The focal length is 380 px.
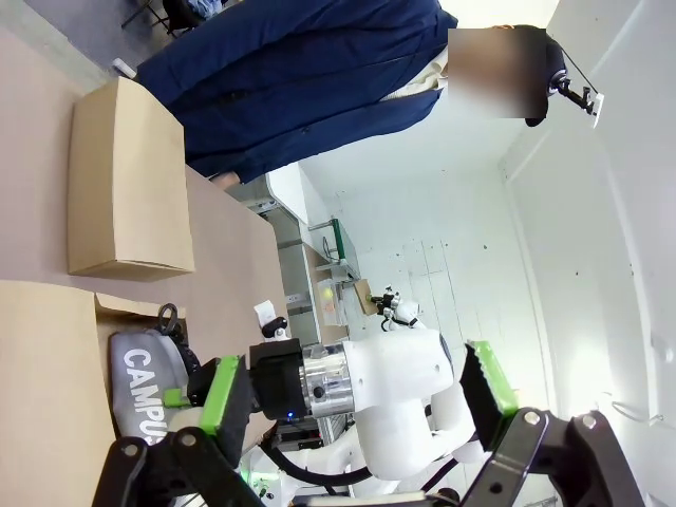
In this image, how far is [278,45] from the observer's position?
0.66 metres

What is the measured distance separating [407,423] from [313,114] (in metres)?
0.64

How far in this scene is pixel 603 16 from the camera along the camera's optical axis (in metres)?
1.43

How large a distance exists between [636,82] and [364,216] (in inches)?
107.11

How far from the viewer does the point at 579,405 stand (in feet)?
7.89

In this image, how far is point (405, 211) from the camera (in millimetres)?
3671

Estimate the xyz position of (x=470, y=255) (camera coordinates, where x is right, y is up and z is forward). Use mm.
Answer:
(1232, 38, 3421)

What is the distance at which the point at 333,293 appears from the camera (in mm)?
2347

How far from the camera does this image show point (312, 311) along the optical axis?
6.601ft

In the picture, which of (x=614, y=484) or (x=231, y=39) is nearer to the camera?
(x=614, y=484)

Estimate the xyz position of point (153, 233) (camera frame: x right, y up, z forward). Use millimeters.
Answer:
(-227, 31, 434)

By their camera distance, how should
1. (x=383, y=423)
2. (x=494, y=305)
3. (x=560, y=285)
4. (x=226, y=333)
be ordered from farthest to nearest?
(x=494, y=305), (x=560, y=285), (x=226, y=333), (x=383, y=423)

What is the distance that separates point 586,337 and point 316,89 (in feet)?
8.50

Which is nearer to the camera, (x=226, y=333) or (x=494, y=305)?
(x=226, y=333)

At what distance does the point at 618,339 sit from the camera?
74.78 inches

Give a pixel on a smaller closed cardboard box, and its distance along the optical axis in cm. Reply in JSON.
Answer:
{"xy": [127, 179], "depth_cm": 39.6}

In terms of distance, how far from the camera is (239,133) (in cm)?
78.8

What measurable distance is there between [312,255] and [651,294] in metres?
1.95
